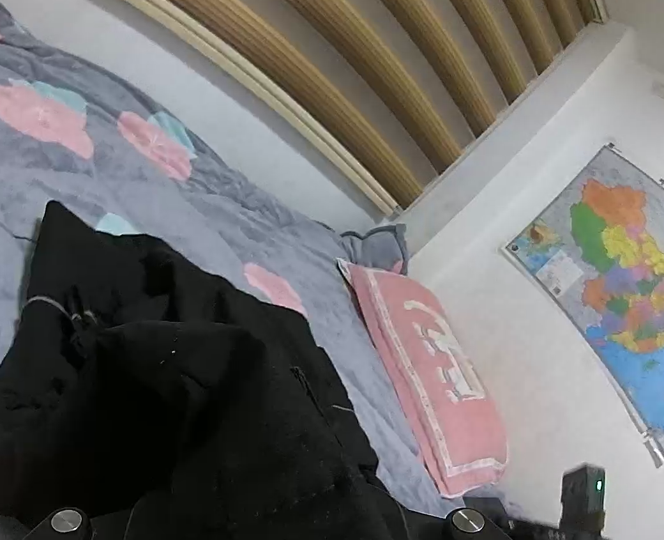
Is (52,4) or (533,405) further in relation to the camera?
(533,405)

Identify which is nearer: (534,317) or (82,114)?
(82,114)

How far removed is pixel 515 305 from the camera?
116.3cm

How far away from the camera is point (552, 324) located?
105.6cm

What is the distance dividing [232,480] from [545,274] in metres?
1.27

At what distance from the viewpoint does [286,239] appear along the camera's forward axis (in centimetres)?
100.0

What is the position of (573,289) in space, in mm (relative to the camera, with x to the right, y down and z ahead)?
(743, 41, 1047)

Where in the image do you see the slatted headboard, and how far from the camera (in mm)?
(343, 30), 887 mm

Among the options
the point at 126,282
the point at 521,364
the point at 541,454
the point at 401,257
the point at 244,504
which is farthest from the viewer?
the point at 401,257

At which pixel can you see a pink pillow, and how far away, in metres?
[438, 381], 0.872 metres

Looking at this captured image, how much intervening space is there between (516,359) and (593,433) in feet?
1.10

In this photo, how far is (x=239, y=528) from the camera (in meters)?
0.06

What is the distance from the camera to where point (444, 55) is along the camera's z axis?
40.45 inches

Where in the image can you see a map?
(649, 292)

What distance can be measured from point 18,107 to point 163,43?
45.1cm

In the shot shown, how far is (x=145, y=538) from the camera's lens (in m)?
0.06

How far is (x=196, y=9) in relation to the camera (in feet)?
2.38

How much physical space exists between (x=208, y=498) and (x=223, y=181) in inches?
36.19

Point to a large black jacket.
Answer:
(183, 381)

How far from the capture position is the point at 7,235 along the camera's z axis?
28.8cm

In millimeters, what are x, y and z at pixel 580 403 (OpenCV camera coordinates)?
(710, 343, 905)
